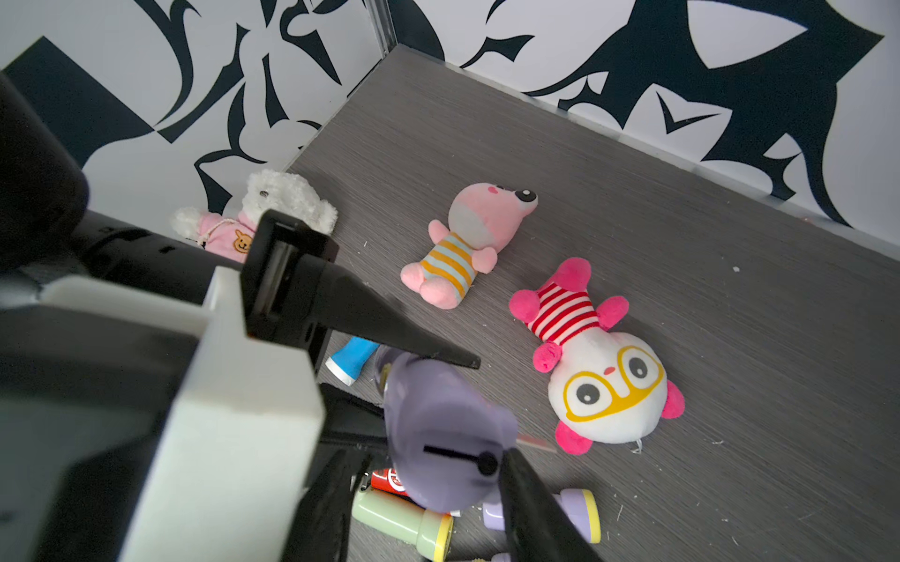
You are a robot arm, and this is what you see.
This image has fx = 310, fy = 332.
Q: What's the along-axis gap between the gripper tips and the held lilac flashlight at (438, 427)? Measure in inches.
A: Looks like 0.2 in.
